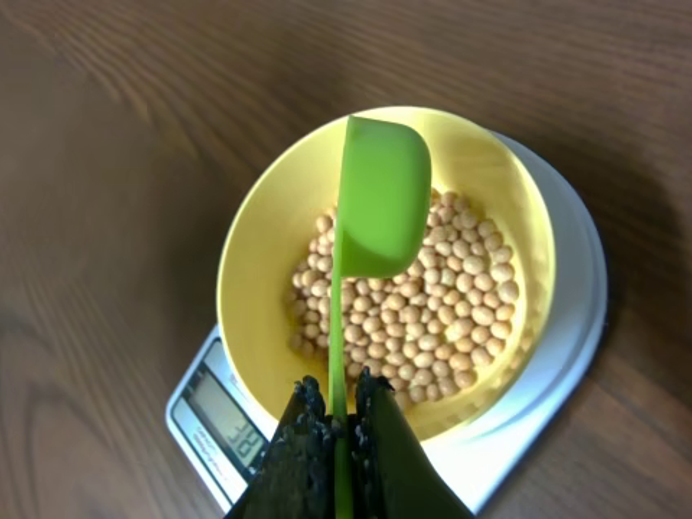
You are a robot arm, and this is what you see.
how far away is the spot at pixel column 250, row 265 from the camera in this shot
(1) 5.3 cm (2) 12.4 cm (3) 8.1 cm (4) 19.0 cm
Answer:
4
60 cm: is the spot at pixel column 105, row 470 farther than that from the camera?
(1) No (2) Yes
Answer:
1
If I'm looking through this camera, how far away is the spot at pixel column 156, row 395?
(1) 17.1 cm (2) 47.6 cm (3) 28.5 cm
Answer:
3
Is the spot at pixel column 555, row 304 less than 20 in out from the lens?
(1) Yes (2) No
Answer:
1
